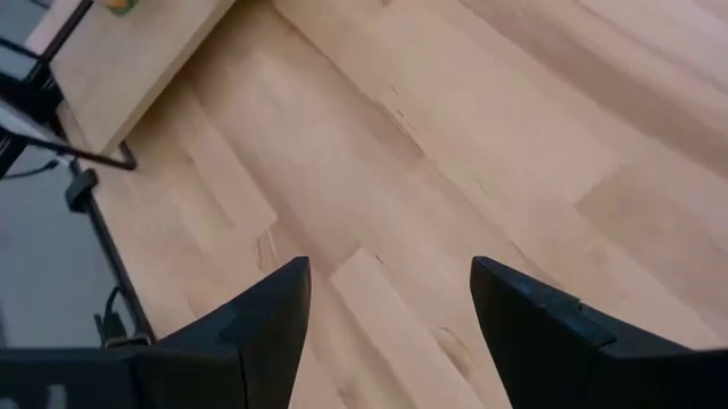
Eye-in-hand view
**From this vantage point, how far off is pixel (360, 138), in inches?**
13in

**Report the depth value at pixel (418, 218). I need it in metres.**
0.30m

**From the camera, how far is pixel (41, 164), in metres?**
0.54m

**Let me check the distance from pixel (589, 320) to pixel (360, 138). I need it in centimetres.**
28cm

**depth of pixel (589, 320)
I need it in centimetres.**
7cm

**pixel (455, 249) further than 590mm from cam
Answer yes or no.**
no

